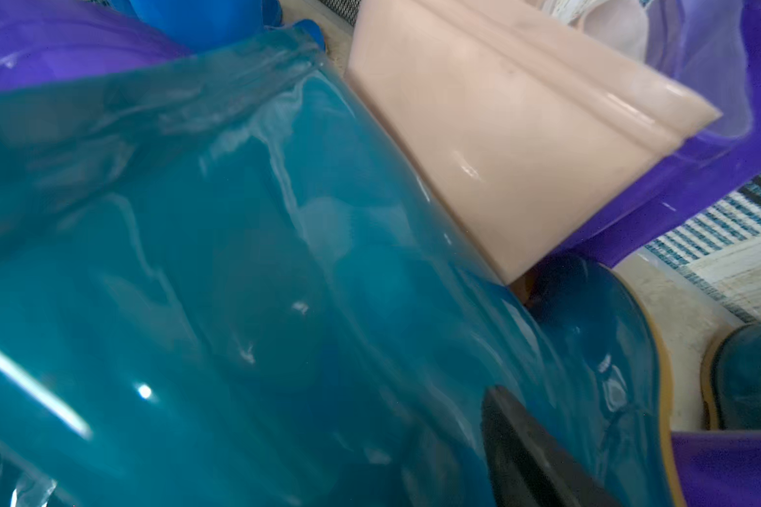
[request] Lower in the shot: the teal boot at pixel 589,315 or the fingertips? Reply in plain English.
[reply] The fingertips are lower in the shot.
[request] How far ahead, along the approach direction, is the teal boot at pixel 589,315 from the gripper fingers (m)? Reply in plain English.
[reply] The fingertips would draw even with the teal boot at pixel 589,315 after a forward move of 0.098 meters.
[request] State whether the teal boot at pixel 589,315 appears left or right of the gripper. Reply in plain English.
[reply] To grasp the teal boot at pixel 589,315, the jaws have to slide right.
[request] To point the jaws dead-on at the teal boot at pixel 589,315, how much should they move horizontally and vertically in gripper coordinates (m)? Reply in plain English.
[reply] The alignment correction needed for the teal boot at pixel 589,315 in the end effector's frame is 0.139 meters to the right and 0.052 meters down.
